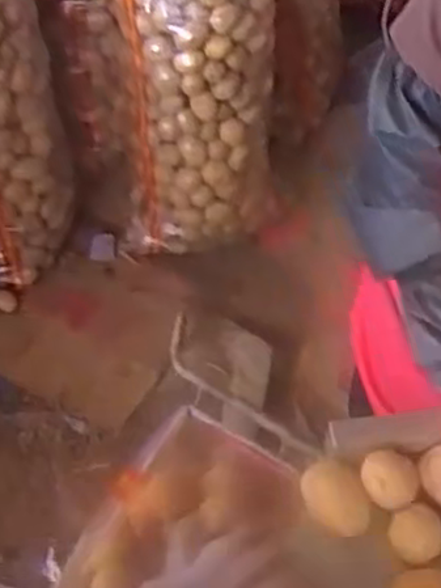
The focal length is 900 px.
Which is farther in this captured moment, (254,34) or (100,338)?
(100,338)

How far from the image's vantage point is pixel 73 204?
69.68 inches

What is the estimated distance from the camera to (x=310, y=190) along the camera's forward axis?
1.741 m

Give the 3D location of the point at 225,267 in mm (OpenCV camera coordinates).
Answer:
(10, -50, 1731)

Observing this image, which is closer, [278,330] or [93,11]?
[93,11]

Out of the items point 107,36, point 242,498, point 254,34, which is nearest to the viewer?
point 242,498

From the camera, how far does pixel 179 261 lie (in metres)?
1.737

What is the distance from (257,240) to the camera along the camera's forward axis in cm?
180.2

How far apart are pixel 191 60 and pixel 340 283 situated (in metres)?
0.528

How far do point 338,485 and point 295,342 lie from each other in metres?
0.923

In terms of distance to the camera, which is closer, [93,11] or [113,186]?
[93,11]

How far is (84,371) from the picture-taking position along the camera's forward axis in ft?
5.367

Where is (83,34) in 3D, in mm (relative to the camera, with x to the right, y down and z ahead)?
(-233, -439, 1525)

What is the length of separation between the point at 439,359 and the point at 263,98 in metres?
0.844

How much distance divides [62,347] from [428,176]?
1.067m

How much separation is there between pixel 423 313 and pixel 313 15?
1.076 meters

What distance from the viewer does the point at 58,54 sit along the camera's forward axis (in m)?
1.557

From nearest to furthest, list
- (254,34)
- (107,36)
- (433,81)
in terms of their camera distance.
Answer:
(433,81) → (254,34) → (107,36)

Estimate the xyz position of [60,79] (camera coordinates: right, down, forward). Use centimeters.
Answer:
(-28.4, -38.2, 160.0)

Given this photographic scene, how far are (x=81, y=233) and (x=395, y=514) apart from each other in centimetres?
115.1

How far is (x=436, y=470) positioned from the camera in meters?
0.749

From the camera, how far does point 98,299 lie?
1.682 m

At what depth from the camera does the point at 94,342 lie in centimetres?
163.6
